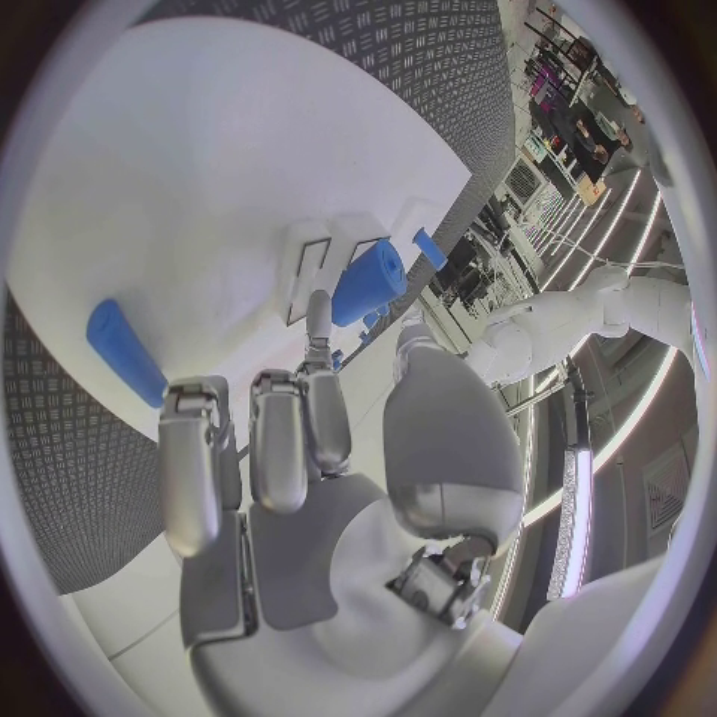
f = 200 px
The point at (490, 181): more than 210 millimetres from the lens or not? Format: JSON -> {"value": true}
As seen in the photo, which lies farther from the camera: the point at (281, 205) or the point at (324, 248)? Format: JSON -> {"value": "point at (324, 248)"}
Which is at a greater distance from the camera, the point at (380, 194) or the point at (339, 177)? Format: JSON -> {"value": "point at (380, 194)"}
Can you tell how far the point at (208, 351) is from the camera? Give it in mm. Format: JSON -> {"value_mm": 103}
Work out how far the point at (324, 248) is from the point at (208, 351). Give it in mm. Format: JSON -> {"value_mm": 84}
